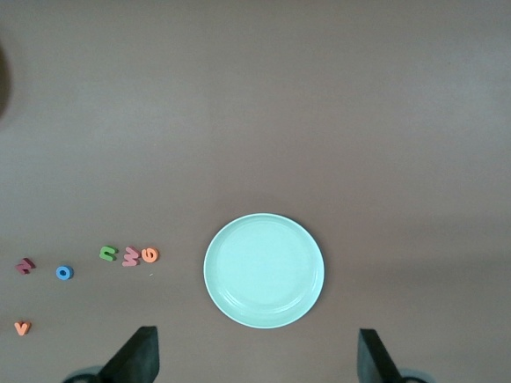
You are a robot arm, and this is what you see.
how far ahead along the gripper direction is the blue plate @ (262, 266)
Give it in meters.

The blue plate @ (262, 266) is 0.409 m ahead.

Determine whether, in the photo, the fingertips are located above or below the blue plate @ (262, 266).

In the photo, the fingertips are below the blue plate @ (262, 266).

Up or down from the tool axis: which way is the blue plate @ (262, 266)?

It's down.

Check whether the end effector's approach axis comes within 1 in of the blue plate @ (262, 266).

no

